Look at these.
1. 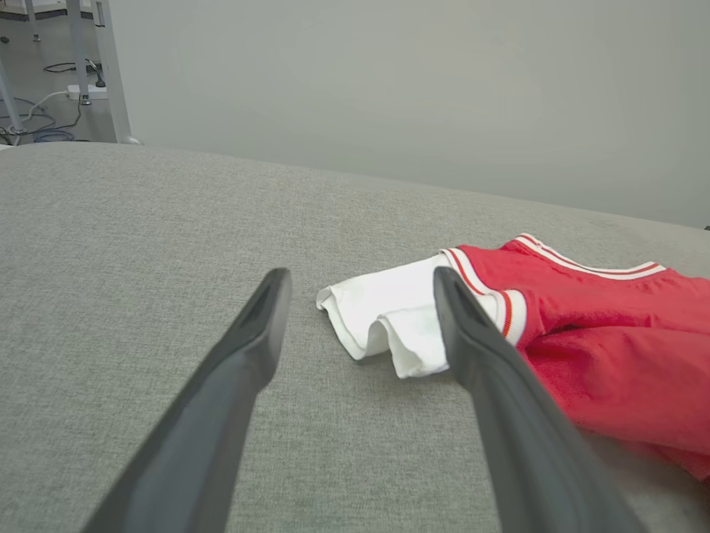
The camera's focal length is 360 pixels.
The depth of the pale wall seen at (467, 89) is 56.2 cm.
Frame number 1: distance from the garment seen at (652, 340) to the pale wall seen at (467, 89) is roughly 49.1 cm
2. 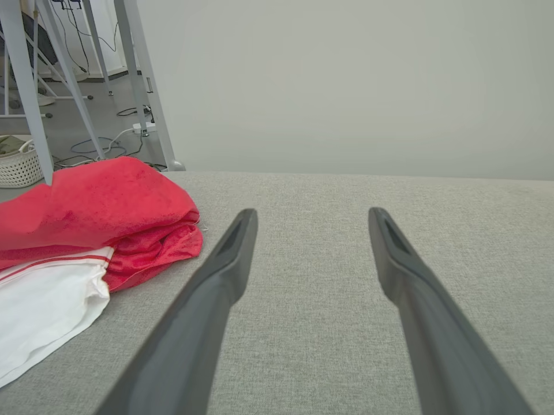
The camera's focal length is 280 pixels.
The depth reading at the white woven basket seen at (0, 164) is 109.1 cm.
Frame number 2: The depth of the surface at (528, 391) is 18.4 cm.
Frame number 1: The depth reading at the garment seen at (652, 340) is 18.9 cm.
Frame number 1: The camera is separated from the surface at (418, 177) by 66.2 cm.
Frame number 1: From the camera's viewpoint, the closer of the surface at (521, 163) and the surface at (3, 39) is the surface at (521, 163).
